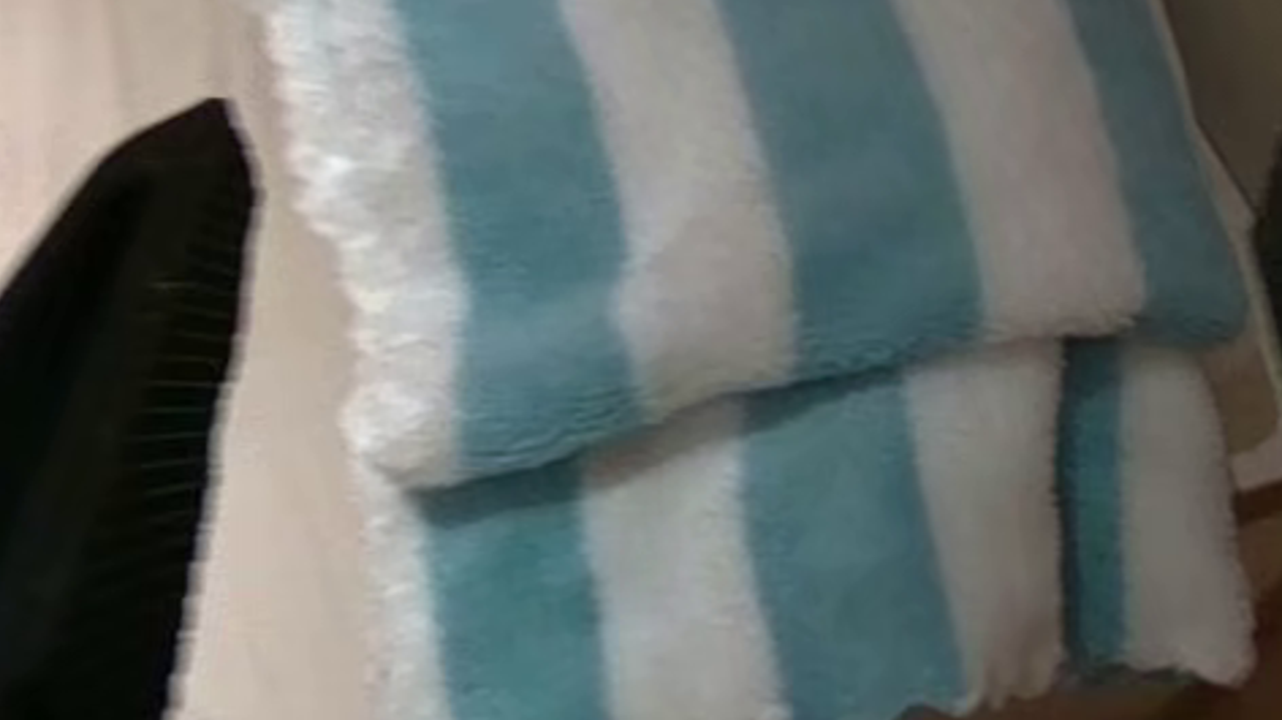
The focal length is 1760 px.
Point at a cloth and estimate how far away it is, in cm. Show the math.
Location: (756, 148)
Edge pixels: (346, 303), (1200, 129)
Apparent size = sqrt((1200 - 346)**2 + (303 - 129)**2) = 872 px
Real size ~ 15.8 cm
Depth = focal length * real size / apparent size = 1760 * 15.8 / 872 = 31.9 cm
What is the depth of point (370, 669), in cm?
31.6
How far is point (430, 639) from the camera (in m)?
0.295
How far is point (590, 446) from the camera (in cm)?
30.3
